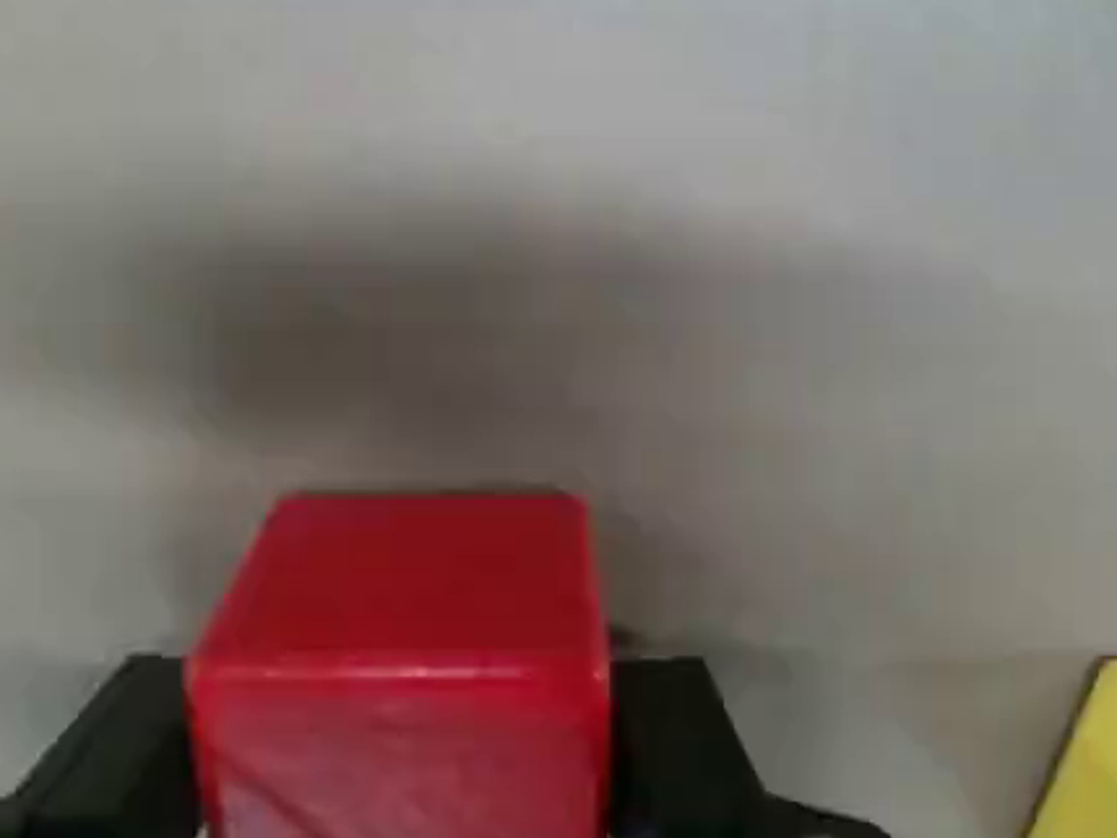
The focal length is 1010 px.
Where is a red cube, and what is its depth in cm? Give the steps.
Position in the image: (397, 677)
Endpoints: (193, 736), (607, 736)
Span in the image = 607 - 193 = 414 px
Actual span ~ 4.6 cm
Distance = focal length * actual span / span in the image = 1010 * 4.6 / 414 = 11.2 cm
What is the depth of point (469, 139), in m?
0.142
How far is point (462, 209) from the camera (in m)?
0.145
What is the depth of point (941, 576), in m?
0.161
